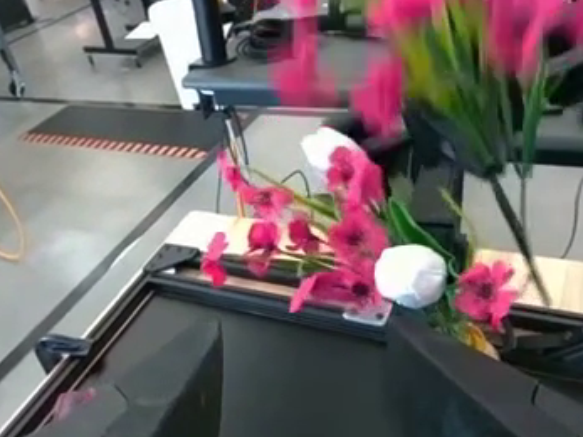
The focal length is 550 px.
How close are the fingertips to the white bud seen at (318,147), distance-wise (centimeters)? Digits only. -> 28.9
